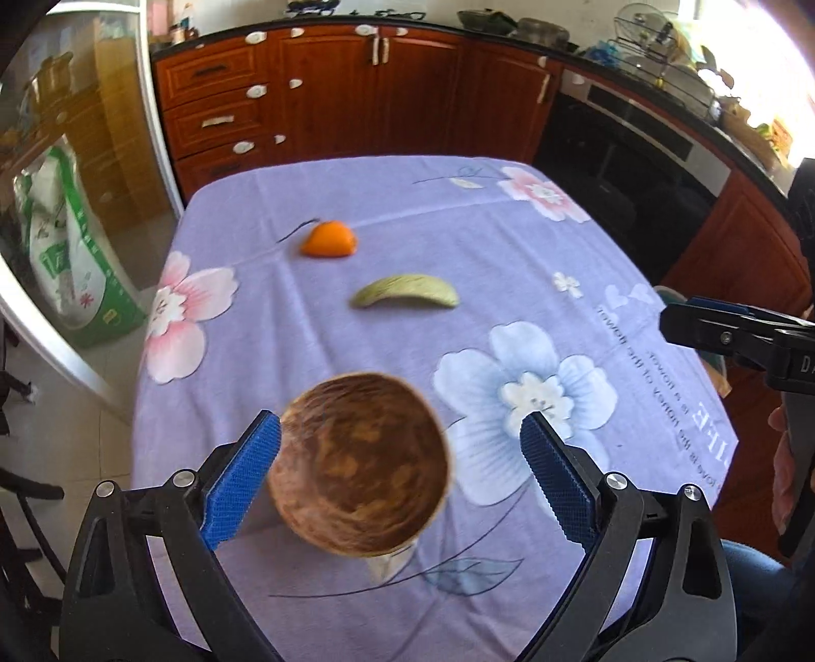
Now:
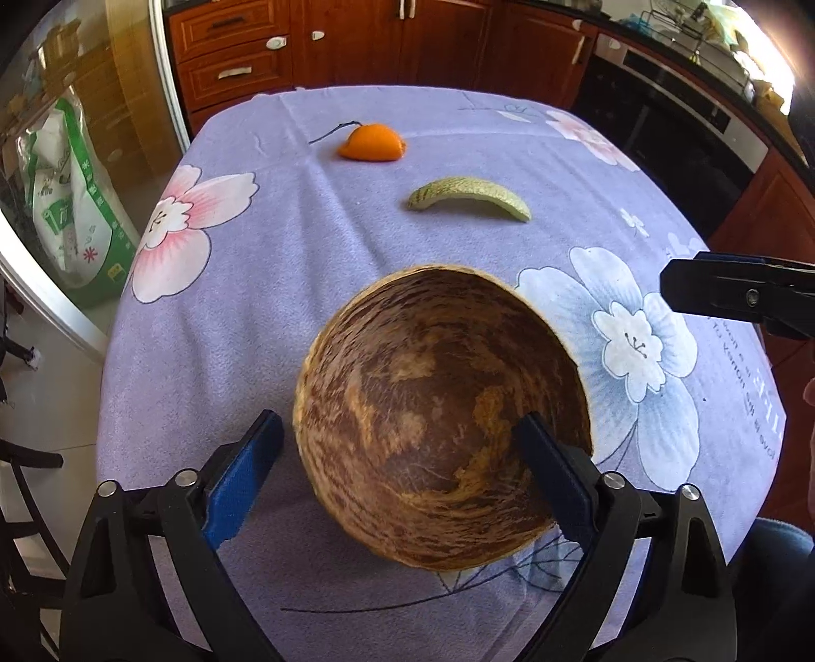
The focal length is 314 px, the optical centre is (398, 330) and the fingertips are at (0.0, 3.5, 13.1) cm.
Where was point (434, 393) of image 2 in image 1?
[360, 455]
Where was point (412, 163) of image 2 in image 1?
[361, 257]
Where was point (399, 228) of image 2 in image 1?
[346, 326]
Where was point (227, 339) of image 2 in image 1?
[225, 415]
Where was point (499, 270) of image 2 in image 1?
[422, 358]
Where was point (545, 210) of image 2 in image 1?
[474, 292]
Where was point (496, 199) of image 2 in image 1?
[424, 295]
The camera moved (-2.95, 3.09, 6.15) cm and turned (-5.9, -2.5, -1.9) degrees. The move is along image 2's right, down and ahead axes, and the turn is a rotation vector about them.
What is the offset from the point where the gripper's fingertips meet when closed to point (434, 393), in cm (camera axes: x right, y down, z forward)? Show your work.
In image 1: (360, 455)
Lens distortion: small
Without the rotation = (360, 455) rotated by (5.9, 2.5, 1.9) degrees = (371, 417)
Parallax in x = 371 - 434 = -63 px
Pixels from centre = 371 - 398 = -27 px
Depth = (focal length * move right - pixels from centre * move ahead) / parallax = (314 * (-2.95) - (-27) * 6.15) / (-63) = (-926.3 - (-166.05)) / (-63) = -760.25 / (-63) = 12.1 cm
Right of the camera = (x - centre x) * depth / focal length = (434 - 398) * 12.1 / 314 = 1.4 cm
Down from the camera = (y - centre y) * depth / focal length = (393 - 330) * 12.1 / 314 = 2.4 cm
Offset = (right, down, depth) - fingertips = (1.4, 2.4, 12.1) - (0.0, 3.5, 13.1) = (1.4, -1.1, -1.0) cm
Would the fingertips close on that exact spot? maybe
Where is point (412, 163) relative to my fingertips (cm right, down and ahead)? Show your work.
In image 1: (361, 257)
Lens distortion: too large to triangulate
Depth ≈ 21.9 cm
Right of the camera ≈ 1.1 cm
Down from the camera ≈ -13.0 cm
Offset = (right, down, depth) - fingertips = (1.1, -13.0, 21.9) - (0.0, 3.5, 13.1) = (1.1, -16.5, 8.8) cm
Would the fingertips close on that exact spot? no
